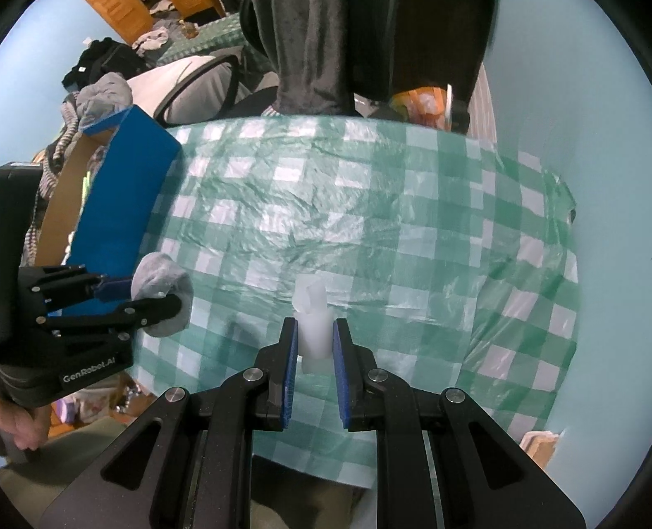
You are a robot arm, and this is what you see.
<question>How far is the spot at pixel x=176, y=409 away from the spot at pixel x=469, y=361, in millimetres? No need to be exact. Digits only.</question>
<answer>222</answer>
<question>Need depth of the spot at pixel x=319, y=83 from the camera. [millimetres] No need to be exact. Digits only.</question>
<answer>464</answer>
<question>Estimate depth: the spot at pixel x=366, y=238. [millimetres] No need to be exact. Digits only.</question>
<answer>234</answer>
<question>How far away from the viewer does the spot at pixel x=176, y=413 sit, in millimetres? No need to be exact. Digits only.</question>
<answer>55</answer>
